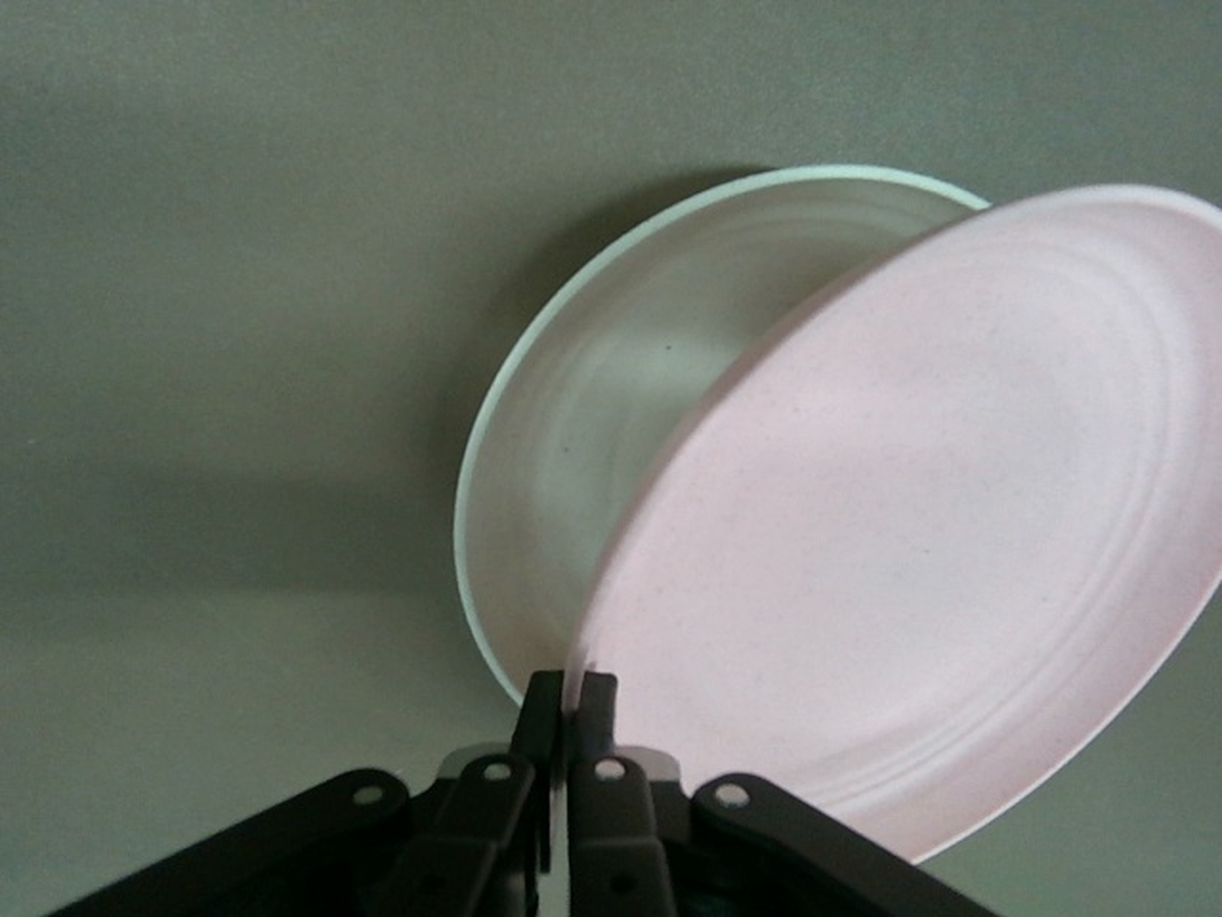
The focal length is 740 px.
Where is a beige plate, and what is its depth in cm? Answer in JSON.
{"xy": [611, 421], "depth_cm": 21.4}
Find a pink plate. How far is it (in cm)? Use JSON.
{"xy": [934, 518], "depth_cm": 17.6}
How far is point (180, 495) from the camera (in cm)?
20.5
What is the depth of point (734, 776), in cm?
11.5
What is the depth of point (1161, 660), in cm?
19.7
